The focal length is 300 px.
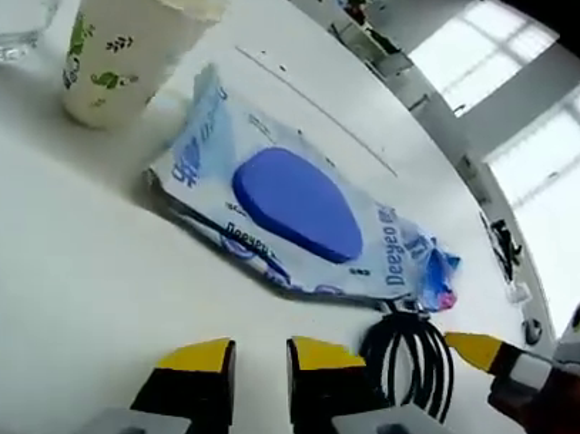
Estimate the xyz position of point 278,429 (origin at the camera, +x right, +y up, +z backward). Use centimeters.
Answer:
(-0.3, -10.2, -11.9)

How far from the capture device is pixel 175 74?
19.3 centimetres

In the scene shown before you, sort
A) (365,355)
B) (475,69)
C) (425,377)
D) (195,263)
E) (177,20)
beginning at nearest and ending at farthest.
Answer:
(177,20)
(195,263)
(365,355)
(425,377)
(475,69)

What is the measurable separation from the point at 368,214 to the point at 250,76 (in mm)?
171

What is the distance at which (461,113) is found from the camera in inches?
104.17

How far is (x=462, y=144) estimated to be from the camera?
154.4 centimetres

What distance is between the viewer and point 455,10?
3151 mm

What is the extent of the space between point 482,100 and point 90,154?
3.35 metres

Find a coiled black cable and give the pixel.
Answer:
[413, 360]

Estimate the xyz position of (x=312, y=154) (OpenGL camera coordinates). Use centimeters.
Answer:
(1.9, 5.0, -23.9)

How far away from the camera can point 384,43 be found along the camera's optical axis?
281.1cm

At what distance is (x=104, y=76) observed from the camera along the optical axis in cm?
9.9

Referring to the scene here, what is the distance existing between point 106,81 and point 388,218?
0.24 meters

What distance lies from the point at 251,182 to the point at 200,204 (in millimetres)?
40

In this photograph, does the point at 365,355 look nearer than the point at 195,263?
No

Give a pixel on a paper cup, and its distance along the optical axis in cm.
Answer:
(117, 40), 8.6 cm

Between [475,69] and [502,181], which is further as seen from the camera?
[475,69]

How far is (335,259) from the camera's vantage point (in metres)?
0.20

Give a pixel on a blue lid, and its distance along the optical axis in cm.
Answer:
[297, 204], 19.0 cm

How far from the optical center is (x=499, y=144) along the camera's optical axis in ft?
7.19
